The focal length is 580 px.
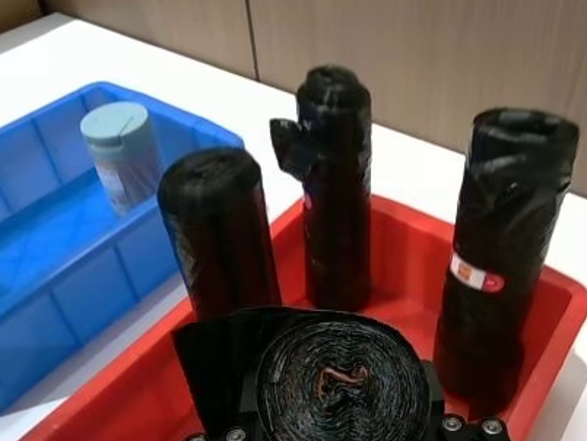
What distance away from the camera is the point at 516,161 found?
23.1 cm

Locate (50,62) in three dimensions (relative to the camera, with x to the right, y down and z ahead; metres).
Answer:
(-0.290, -0.190, 0.699)

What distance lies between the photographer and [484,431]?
0.454 feet

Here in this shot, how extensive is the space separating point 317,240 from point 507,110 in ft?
0.44

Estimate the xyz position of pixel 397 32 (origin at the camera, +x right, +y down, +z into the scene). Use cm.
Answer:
(8.9, -15.9, 47.8)

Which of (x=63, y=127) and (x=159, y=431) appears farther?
(x=63, y=127)

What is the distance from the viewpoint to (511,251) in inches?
10.09

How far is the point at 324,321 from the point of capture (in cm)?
15.6

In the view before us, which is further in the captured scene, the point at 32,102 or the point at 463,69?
the point at 32,102

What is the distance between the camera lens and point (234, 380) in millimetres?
159

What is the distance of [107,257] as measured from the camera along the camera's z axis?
1.190ft

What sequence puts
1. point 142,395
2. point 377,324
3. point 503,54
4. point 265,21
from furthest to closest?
point 265,21, point 503,54, point 142,395, point 377,324

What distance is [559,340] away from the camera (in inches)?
10.63

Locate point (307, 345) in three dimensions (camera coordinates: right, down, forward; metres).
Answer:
(0.004, 0.033, 0.153)

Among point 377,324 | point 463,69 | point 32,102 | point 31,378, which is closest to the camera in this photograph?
point 377,324

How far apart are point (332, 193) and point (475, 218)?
0.09 m

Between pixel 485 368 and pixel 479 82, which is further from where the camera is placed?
pixel 479 82

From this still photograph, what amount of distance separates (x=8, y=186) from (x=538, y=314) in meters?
0.40

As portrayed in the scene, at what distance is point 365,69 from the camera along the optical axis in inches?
20.55

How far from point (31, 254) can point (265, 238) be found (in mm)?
269

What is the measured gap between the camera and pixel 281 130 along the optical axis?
0.30m

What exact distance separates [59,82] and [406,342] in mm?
616

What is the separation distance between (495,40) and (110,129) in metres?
0.29
